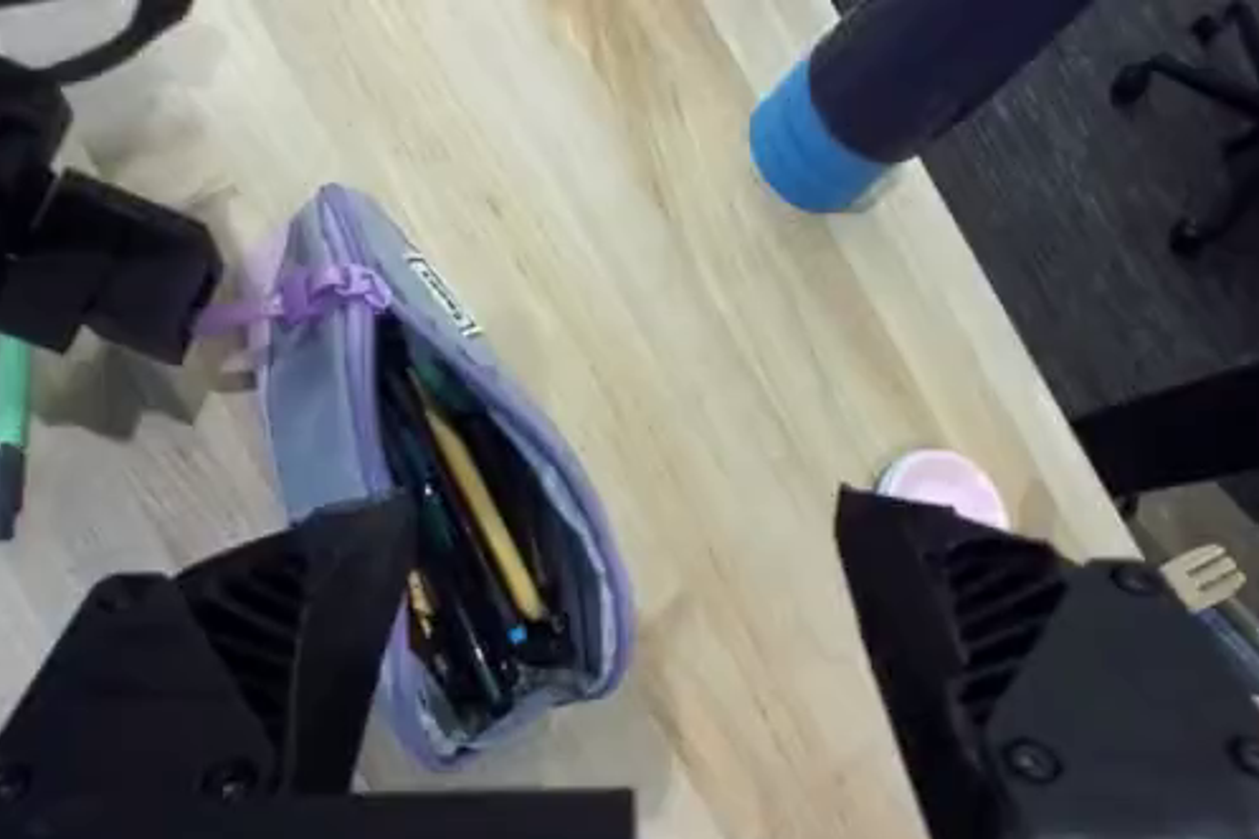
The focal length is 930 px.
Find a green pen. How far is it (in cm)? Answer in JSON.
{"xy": [8, 432], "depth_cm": 33.0}
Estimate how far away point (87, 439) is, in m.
0.35
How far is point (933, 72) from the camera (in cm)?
40.3
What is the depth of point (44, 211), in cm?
25.5
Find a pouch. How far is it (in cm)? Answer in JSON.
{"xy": [444, 543], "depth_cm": 35.4}
